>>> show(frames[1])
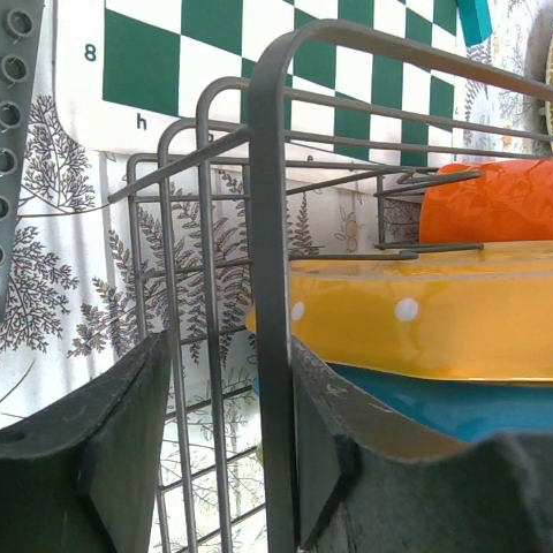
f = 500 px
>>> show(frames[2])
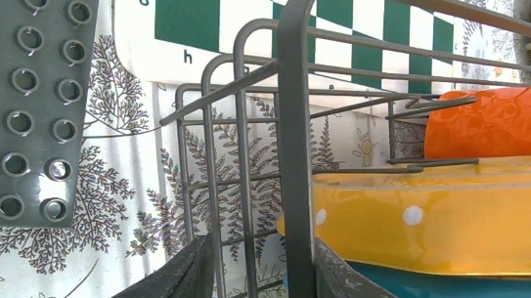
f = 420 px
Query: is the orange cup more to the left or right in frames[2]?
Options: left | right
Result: right
